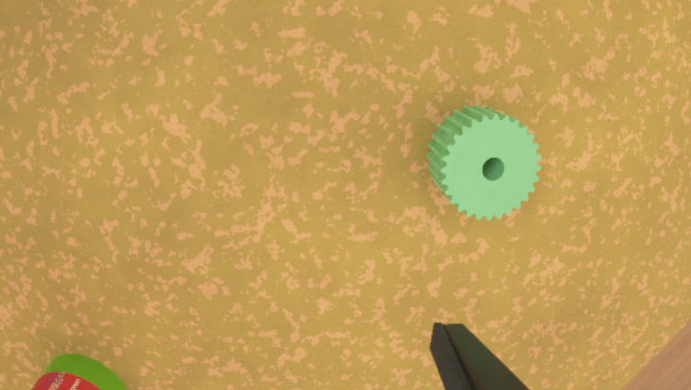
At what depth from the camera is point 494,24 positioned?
0.156 metres

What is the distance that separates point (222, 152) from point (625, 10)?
0.567 feet

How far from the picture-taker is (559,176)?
17.8 cm

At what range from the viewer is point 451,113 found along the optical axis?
166mm

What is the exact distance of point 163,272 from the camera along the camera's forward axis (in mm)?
179

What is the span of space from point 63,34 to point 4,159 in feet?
0.200

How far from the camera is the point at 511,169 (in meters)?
0.153

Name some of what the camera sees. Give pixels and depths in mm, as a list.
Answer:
- gear (471, 154): 150 mm

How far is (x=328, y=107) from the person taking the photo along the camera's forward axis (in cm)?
16.2

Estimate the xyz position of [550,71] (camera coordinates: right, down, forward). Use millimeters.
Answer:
(80, -48, 163)

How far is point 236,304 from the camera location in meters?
0.186

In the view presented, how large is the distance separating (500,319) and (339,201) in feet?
0.312

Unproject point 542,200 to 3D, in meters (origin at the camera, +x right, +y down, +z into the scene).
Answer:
(0.082, 0.002, 0.181)

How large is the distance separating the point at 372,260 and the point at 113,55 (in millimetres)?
129

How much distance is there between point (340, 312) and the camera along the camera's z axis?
0.626ft
